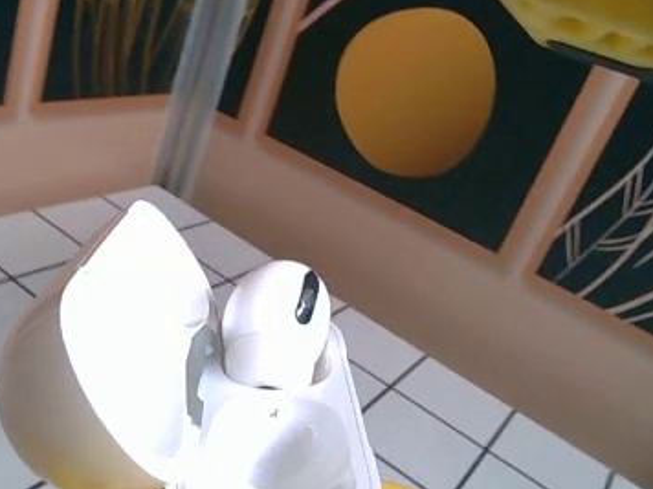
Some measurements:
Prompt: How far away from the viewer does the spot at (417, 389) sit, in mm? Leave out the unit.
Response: 701

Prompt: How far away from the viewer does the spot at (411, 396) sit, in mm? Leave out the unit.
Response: 685

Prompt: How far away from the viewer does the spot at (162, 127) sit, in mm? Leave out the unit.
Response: 900

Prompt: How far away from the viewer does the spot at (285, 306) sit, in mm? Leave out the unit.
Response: 97

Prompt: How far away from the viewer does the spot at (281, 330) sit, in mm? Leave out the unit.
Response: 95

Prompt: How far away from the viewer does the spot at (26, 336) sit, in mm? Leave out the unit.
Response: 66

